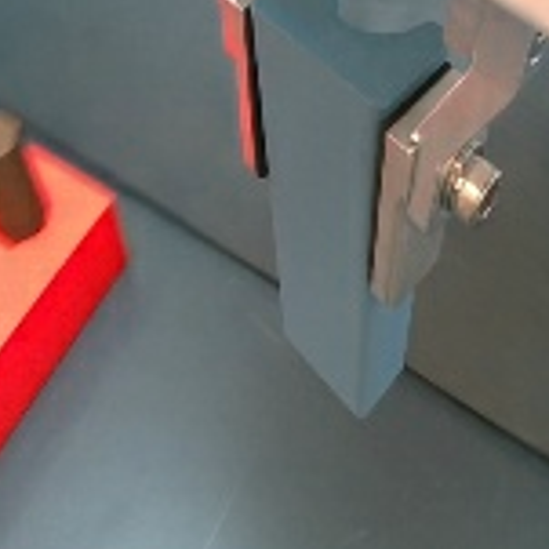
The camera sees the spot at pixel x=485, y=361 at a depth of 13.7 in.
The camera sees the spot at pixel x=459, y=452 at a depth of 13.7 in.
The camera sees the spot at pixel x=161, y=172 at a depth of 17.3 in.
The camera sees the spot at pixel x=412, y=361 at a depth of 14.5 in.
